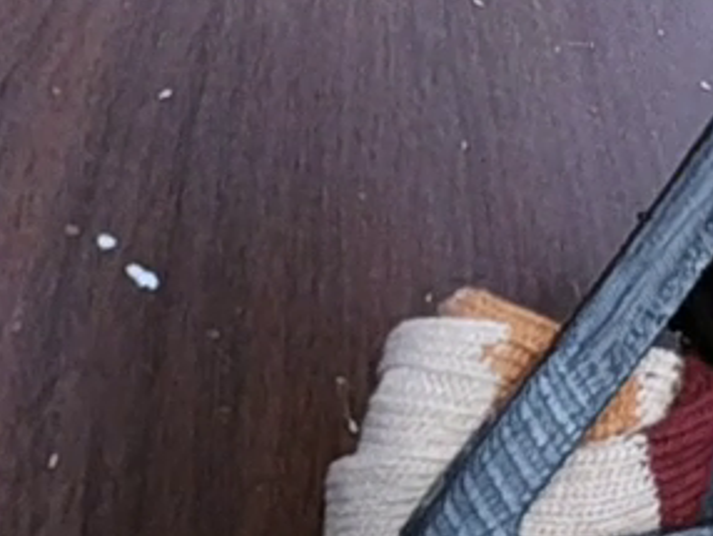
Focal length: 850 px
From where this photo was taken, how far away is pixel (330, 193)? 142 mm.
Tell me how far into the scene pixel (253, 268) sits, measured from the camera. 128 mm.
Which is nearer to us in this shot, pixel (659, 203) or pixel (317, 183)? Pixel (659, 203).
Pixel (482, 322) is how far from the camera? 112 mm.
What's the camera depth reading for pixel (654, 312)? 99 mm.
